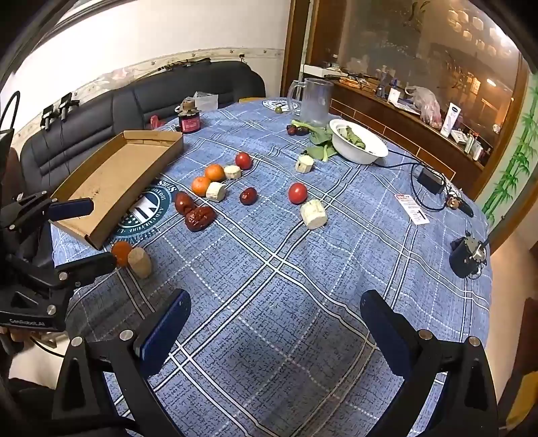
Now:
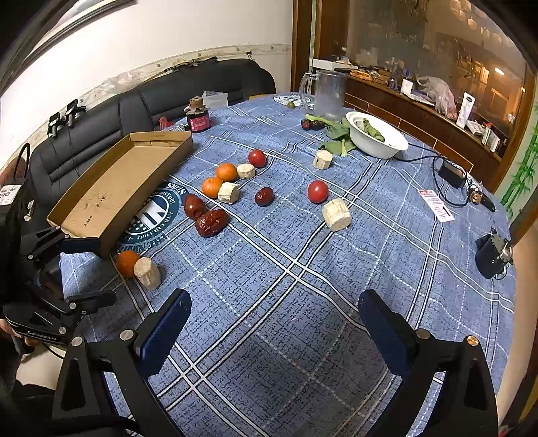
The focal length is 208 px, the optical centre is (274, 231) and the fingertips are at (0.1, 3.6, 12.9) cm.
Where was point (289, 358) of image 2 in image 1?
[267, 340]
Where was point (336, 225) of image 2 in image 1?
[312, 223]
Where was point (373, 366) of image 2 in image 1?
[346, 351]
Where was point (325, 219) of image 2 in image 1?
[303, 218]
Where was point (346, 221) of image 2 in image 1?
[322, 220]
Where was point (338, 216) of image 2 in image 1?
[314, 215]
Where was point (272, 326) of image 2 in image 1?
[252, 312]
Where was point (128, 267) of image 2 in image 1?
[121, 257]
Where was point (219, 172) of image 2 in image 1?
[207, 173]
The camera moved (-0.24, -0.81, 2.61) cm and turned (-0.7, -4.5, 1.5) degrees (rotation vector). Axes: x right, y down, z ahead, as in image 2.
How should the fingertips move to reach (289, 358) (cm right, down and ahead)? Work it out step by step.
In image 1: (267, 340)
Lens distortion: too large to triangulate
Depth ≈ 16.4 cm
Right of the camera ≈ 1.4 cm
Down from the camera ≈ 11.6 cm
Offset = (right, down, depth) - fingertips = (1.4, 11.6, 16.4) - (0.1, 3.6, 12.9) = (1.3, 8.0, 3.5) cm
Between the fingers? no
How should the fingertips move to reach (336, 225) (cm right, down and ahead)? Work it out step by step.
In image 1: (312, 223)
Lens distortion: small
Without the rotation = (312, 223) rotated by (0.7, 4.5, -1.5) degrees = (329, 219)
Parallax in x = 329 - 336 = -7 px, too small to triangulate
Depth ≈ 25.2 cm
Right of the camera ≈ 7.8 cm
Down from the camera ≈ -0.8 cm
Offset = (right, down, depth) - fingertips = (7.8, -0.8, 25.2) - (0.1, 3.6, 12.9) = (7.7, -4.4, 12.3) cm
Between the fingers? no
